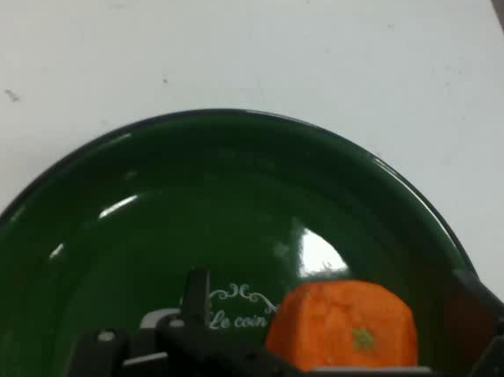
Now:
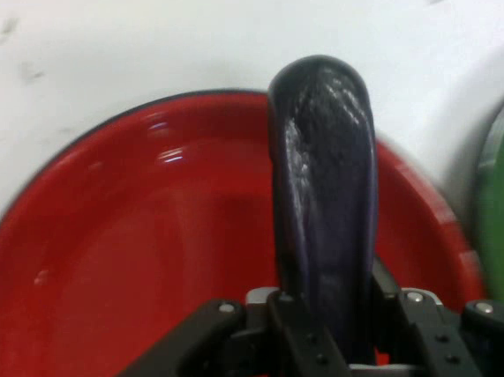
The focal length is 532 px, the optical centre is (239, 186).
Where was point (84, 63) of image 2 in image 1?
out of view
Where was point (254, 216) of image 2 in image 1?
out of view
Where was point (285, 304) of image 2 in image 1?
on the gripper
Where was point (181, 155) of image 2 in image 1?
out of view
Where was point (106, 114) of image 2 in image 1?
out of view
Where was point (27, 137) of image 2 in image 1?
out of view
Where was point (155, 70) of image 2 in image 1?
out of view
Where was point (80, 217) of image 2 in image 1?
out of view
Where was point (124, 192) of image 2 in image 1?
out of view
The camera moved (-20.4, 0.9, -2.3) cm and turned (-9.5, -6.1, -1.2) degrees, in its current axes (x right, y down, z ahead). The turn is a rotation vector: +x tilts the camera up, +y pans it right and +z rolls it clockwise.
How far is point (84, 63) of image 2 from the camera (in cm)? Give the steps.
In image 1: out of view, so can't triangulate
Estimated depth ≈ 32.2 cm
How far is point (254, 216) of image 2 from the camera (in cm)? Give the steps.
In image 1: out of view, so can't triangulate
Estimated depth ≈ 28.9 cm
